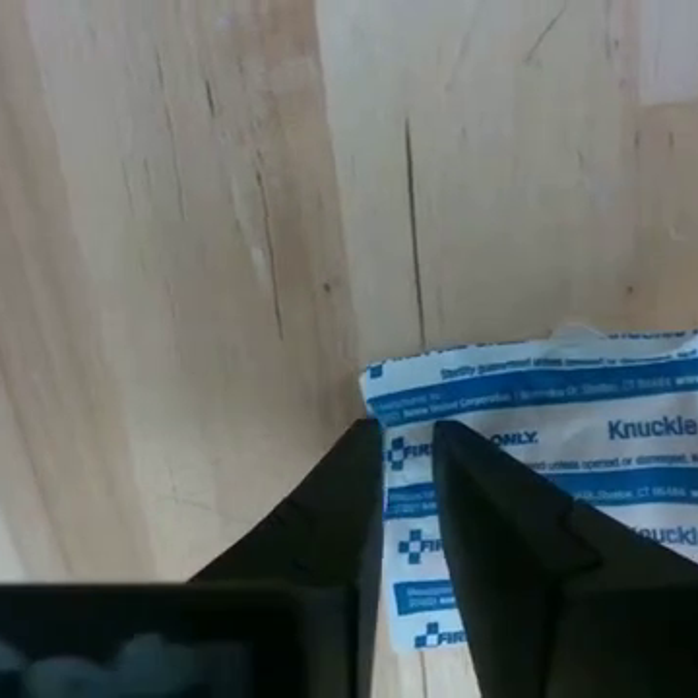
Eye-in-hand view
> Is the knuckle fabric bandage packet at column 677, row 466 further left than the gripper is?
no
